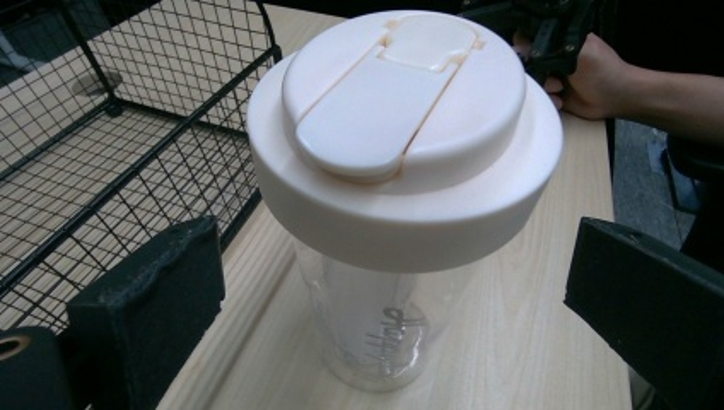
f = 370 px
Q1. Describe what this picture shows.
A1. A clear cup with a white lid stands on a light wooden table between two dark gripper jaws, with a black wire basket on the left and a person's hand in the background.

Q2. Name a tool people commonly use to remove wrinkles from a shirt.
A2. A clothes iron

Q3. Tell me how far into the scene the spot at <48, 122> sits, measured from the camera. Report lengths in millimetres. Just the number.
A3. 357

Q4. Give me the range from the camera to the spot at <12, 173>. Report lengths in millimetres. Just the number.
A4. 313

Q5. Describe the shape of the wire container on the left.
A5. It is a rectangular, box-like shape with open mesh sides.

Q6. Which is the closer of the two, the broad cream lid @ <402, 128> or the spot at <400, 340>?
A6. broad cream lid @ <402, 128>

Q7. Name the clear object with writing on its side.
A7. It is a transparent cup.

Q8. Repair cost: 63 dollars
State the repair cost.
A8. The repair cost is 63 dollars.

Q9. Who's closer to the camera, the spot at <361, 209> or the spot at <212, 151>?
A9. spot at <361, 209>

